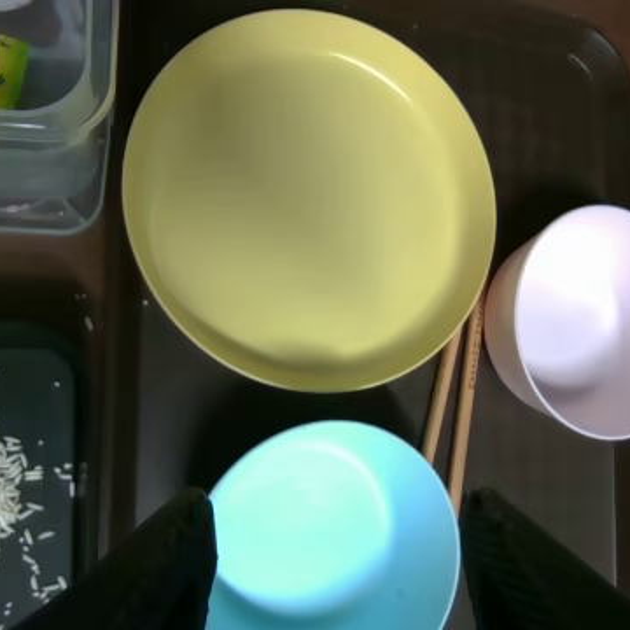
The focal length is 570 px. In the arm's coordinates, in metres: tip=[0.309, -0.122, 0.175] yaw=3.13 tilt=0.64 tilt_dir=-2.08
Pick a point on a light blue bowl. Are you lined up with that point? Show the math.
Light blue bowl: pixel (338, 545)
Going straight down, the gripper lands at: (198, 422)
Offset right in the image ≈ 0.070 m
Offset up in the image ≈ -0.060 m
Image right, in the arm's axes = (cos(yaw), sin(yaw)) = (cos(3.13), sin(3.13)) = (-1.000, 0.012)
Image up, in the arm's axes = (-sin(yaw), cos(yaw)) = (-0.012, -1.000)
Move = offset right * image right + offset up * image up = 0.070 * (-1.000, 0.012) + (-0.060) * (-0.012, -1.000) = (-0.069, 0.061) m
New position = tip + move = (0.309, -0.122) + (-0.069, 0.061) = (0.240, -0.061) m
Distance to move = sqrt((-0.069)^2 + 0.061^2) = 0.092 m
Lined up (within 0.02 m)? 0.092 >= 0.02, so no
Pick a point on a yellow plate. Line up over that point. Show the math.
Yellow plate: pixel (312, 202)
Going straight down, the gripper lands at: (198, 422)
Offset right in the image ≈ 0.053 m
Offset up in the image ≈ 0.110 m
Image right, in the arm's axes = (cos(yaw), sin(yaw)) = (cos(3.13), sin(3.13)) = (-1.000, 0.012)
Image up, in the arm's axes = (-sin(yaw), cos(yaw)) = (-0.012, -1.000)
Move = offset right * image right + offset up * image up = 0.053 * (-1.000, 0.012) + 0.110 * (-0.012, -1.000) = (-0.054, -0.109) m
New position = tip + move = (0.309, -0.122) + (-0.054, -0.109) = (0.255, -0.231) m
Distance to move = sqrt((-0.054)^2 + (-0.109)^2) = 0.122 m
Lined up before moving (within 0.02 m)? 0.122 >= 0.02, so no
